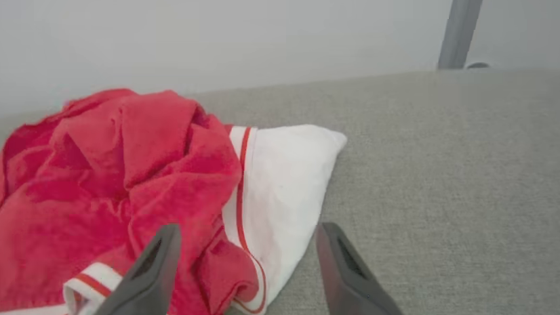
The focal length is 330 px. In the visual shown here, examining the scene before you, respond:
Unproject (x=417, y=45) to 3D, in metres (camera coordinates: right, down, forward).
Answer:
(0.193, -0.158, 0.507)

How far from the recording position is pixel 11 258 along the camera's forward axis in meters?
0.157

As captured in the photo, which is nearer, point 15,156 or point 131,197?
point 131,197

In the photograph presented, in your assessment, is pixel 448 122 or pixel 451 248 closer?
pixel 451 248

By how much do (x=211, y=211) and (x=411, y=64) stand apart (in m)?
0.457

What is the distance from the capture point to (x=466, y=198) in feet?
0.732

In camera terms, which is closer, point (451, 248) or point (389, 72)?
point (451, 248)

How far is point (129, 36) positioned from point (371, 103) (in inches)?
14.36

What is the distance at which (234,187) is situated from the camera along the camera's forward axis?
0.588 ft

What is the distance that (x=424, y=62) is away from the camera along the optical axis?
523mm

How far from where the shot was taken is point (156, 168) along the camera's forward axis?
0.605 ft

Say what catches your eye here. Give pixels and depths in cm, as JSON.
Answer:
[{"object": "grey metal post", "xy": [468, 0], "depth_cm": 51.2}]

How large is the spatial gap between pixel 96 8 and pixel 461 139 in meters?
0.471

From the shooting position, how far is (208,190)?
0.168m

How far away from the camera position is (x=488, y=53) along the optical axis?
575 millimetres

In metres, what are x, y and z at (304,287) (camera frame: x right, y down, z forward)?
(0.013, 0.072, 0.185)

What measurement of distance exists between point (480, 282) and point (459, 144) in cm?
11.3

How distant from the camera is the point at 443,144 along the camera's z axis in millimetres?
263
